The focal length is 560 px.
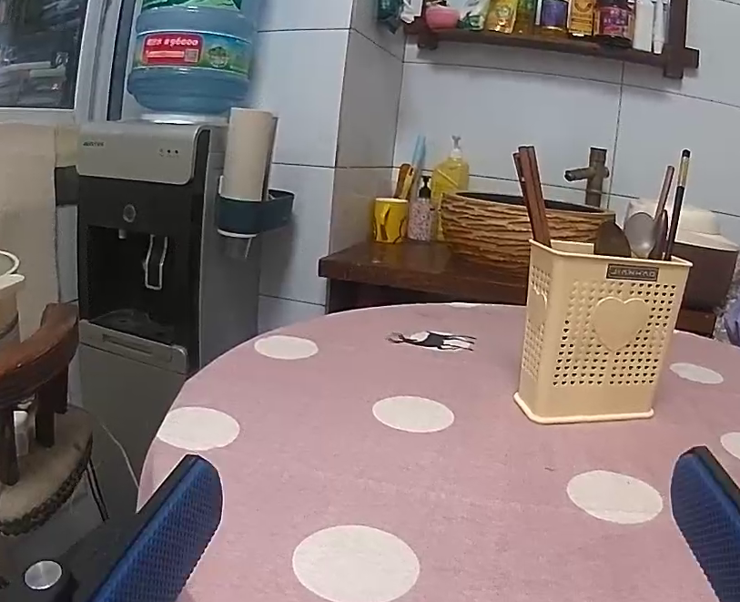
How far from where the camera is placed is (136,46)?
0.973 meters

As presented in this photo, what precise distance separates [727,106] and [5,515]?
5.487 feet

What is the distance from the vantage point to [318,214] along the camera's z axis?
3.899 ft

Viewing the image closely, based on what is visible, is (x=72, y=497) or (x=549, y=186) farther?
(x=549, y=186)

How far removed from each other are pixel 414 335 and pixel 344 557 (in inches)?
16.42

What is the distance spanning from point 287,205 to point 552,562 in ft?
3.062

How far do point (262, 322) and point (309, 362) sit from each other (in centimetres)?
73.3

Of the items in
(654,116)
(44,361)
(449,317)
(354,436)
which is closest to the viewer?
(354,436)

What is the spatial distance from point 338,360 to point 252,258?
669 mm

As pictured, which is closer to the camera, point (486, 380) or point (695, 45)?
point (486, 380)

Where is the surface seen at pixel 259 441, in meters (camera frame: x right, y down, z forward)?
(-0.087, 0.108, 0.421)

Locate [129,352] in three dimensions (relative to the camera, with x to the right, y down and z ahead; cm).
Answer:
(-49.5, 10.5, 106.9)

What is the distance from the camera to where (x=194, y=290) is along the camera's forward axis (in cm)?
101.8

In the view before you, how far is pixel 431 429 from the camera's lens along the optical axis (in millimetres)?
459

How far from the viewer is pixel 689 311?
0.920 metres

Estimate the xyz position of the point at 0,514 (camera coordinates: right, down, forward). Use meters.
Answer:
(-0.382, 0.211, 0.445)

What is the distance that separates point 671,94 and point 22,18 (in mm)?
1559

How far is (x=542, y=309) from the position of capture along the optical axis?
462 mm

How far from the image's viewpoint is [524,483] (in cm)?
37.8

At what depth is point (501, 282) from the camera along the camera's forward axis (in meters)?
1.031

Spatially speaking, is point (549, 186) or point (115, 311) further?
point (549, 186)

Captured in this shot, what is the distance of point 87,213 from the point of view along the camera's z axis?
3.402 feet

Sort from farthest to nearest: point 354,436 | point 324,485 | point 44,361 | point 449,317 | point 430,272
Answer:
point 430,272, point 449,317, point 44,361, point 354,436, point 324,485
